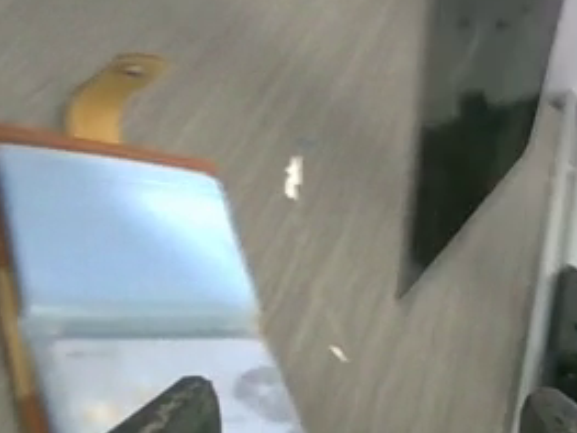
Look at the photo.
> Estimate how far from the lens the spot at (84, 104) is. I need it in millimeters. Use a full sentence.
Along the camera's viewing axis, the spot at (84, 104) is 374 mm out.
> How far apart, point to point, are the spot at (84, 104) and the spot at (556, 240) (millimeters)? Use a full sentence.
From the spot at (84, 104) to the spot at (556, 240) it is 324 mm.
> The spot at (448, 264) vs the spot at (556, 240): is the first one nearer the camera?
yes
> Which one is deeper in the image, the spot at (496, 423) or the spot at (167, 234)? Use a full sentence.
Comparing the spot at (167, 234) with the spot at (496, 423), the object at greater depth is the spot at (496, 423).
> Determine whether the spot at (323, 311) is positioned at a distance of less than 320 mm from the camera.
no
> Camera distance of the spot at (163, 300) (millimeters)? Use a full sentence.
In camera coordinates, the spot at (163, 300) has a depth of 338 mm.
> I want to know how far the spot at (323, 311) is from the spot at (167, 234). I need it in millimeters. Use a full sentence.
The estimated distance from the spot at (167, 234) to the spot at (323, 311) is 86 mm.
